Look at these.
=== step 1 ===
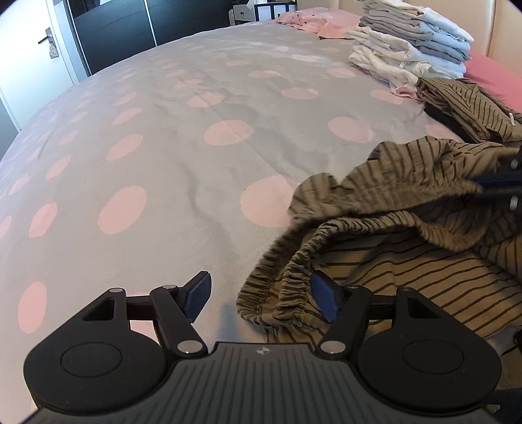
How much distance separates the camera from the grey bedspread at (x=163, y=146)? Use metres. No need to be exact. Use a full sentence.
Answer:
The distance from the camera to the grey bedspread at (x=163, y=146) is 0.32 metres.
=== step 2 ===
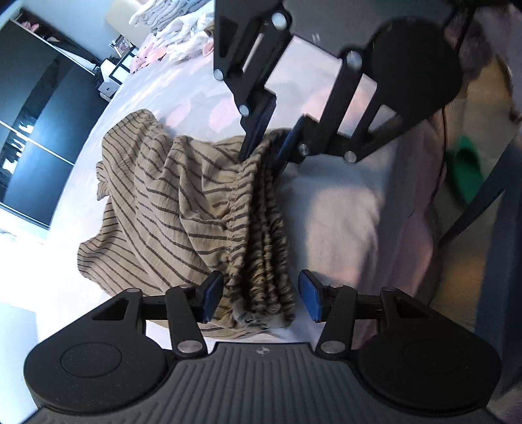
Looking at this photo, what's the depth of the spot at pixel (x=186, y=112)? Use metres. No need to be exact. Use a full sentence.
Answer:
The estimated depth of the spot at pixel (x=186, y=112) from the camera is 0.36 metres.
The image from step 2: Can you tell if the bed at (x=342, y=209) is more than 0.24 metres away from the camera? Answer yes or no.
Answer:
No
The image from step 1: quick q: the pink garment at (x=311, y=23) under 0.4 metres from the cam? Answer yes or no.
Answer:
No
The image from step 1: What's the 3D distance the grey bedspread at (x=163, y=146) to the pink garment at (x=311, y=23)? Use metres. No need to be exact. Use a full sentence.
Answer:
The distance separating the grey bedspread at (x=163, y=146) and the pink garment at (x=311, y=23) is roughly 1.04 metres.
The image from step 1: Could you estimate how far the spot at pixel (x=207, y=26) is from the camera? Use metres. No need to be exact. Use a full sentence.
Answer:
The camera is separated from the spot at pixel (x=207, y=26) by 1.70 metres.
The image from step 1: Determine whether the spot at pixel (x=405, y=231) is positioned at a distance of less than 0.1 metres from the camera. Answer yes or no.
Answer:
No
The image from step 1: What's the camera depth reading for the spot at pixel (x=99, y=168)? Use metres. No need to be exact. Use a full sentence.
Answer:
Measured from the camera, the spot at pixel (x=99, y=168) is 0.31 metres away.
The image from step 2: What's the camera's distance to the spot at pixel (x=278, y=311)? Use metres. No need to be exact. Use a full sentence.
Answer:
From the lens, the spot at pixel (x=278, y=311) is about 0.14 metres away.
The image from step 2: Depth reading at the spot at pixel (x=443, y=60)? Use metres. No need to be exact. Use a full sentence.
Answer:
The range from the camera to the spot at pixel (x=443, y=60) is 0.07 metres.
